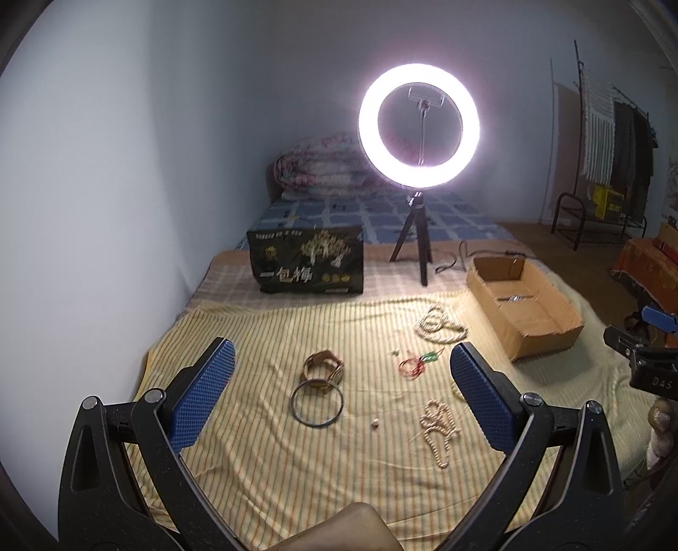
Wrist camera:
The photo places the yellow striped cloth located at (262, 457) at a depth of 0.250 metres.
The distance between the lens and the white bead coil located at (438, 325) is 0.442 metres.
The tripod located at (421, 229) is at a depth of 0.561 metres.
The distance from the camera to the folded quilt located at (322, 168) is 1.215 metres.
The camera sees the open cardboard box located at (523, 311) at a depth of 0.444 metres.
The depth of the black printed bag located at (307, 264) is 0.533 metres.
Between the brown watch located at (322, 365) and the surface at (382, 183), the nearer to the camera turns out to be the brown watch located at (322, 365).
